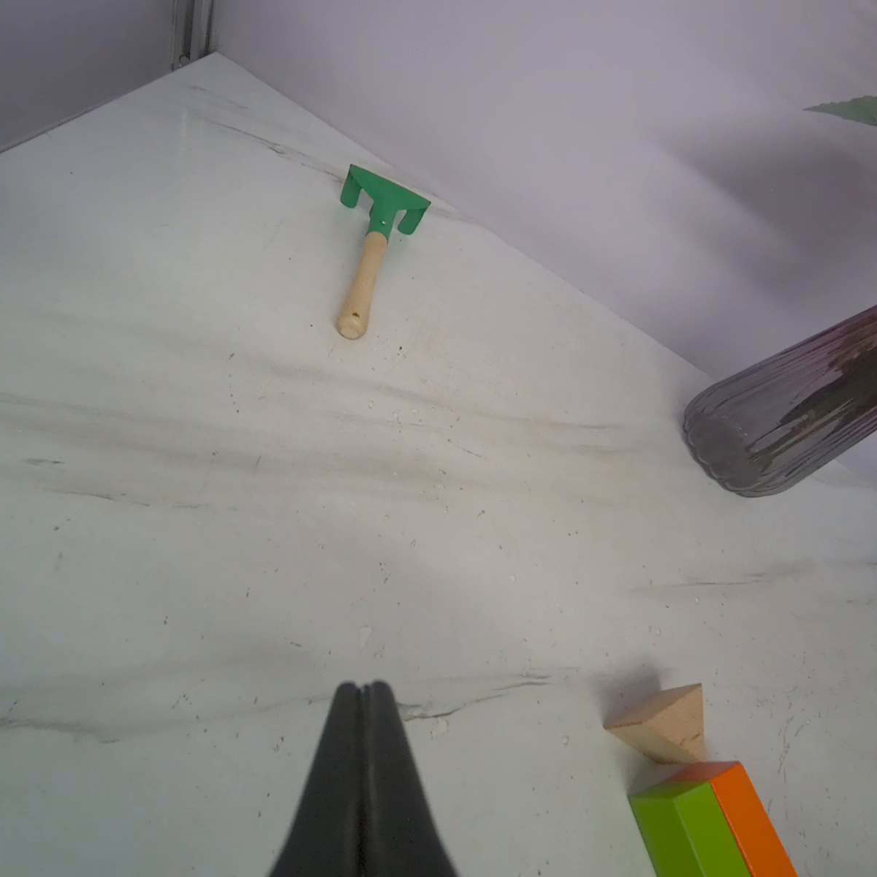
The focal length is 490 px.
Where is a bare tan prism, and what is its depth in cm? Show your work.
Position in the image: (665, 726)
Opposite edges: (608, 732), (704, 723)
Size in pixels = sqrt((704 - 608)**2 + (732 - 723)**2) = 96 px
True size ~ 5.0 cm
Distance = focal length * true size / size in pixels = 490 * 5.0 / 96 = 25.5 cm
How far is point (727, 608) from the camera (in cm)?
36.6
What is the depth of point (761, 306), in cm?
49.4
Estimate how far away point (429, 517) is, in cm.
30.9
